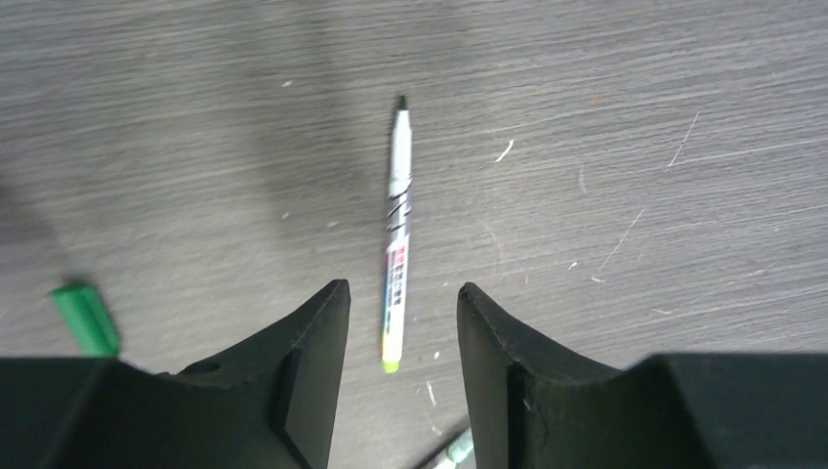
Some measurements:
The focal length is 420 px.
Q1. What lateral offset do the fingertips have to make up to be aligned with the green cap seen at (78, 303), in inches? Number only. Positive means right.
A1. -5.7

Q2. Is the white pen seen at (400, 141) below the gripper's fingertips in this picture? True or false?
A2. False

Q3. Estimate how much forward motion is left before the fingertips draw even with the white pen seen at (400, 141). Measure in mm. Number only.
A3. 71

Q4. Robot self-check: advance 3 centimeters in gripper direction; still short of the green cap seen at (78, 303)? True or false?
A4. False

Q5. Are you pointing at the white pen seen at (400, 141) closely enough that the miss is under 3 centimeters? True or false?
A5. True

